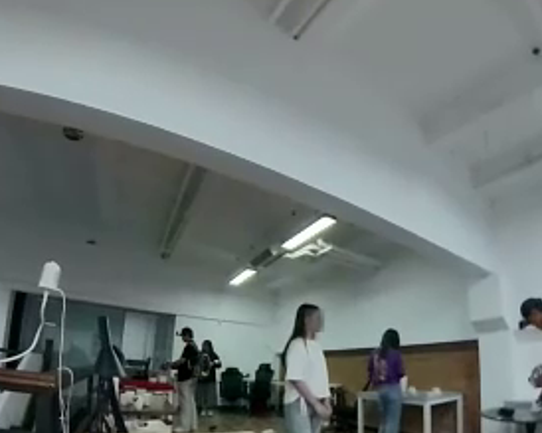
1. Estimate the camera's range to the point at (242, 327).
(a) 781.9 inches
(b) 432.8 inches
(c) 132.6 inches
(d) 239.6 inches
(d) 239.6 inches
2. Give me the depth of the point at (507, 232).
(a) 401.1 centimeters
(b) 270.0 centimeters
(b) 270.0 centimeters
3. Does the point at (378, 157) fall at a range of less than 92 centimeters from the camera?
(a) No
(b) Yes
(a) No
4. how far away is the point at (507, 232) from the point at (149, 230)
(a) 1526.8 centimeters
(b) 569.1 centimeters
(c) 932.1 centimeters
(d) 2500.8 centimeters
(b) 569.1 centimeters
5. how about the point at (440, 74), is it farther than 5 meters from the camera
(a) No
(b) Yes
(a) No
